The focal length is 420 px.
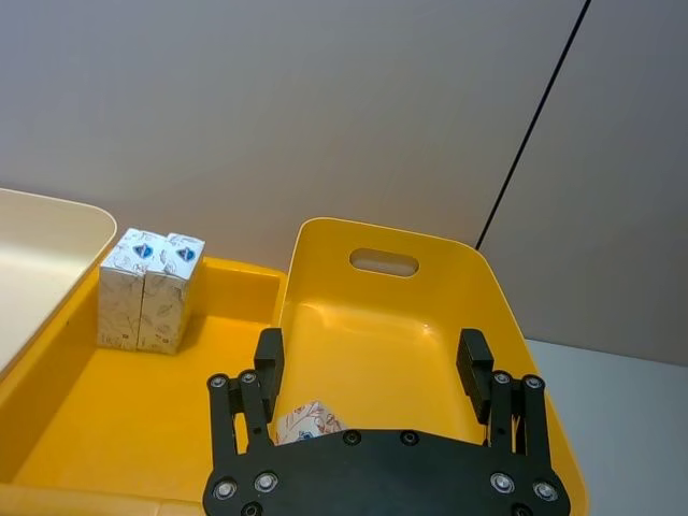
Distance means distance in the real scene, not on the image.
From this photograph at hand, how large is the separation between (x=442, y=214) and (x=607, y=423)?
29.6 cm

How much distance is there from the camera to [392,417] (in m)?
0.41

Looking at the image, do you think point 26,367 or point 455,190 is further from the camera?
point 455,190

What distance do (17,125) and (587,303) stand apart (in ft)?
2.13

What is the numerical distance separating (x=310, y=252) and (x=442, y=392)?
0.21 metres

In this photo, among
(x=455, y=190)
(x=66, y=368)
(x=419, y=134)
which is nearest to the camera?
(x=66, y=368)

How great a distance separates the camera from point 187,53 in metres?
0.37

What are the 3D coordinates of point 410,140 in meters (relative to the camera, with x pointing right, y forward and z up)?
(0.062, 0.405, 0.113)

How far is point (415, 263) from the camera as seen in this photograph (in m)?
0.49

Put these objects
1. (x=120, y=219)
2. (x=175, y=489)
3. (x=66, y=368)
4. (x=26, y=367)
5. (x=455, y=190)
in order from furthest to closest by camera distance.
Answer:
(x=120, y=219) > (x=455, y=190) > (x=66, y=368) > (x=175, y=489) > (x=26, y=367)

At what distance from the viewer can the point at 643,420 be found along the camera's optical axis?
0.47m

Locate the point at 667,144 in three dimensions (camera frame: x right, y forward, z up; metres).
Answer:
(0.305, 0.397, 0.108)

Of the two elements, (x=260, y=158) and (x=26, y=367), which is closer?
(x=26, y=367)

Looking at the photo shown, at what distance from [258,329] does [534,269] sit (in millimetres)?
321

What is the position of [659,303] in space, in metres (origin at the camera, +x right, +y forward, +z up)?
(0.382, 0.509, -0.056)

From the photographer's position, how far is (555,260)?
18.86 inches

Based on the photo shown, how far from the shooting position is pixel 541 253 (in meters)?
0.47

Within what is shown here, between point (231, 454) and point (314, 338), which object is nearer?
point (231, 454)

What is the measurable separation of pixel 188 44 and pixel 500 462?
1.274 ft

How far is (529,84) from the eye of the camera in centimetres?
37.2

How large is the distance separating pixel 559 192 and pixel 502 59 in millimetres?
151

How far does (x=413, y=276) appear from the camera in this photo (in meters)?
0.49

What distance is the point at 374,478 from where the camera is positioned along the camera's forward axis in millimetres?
108
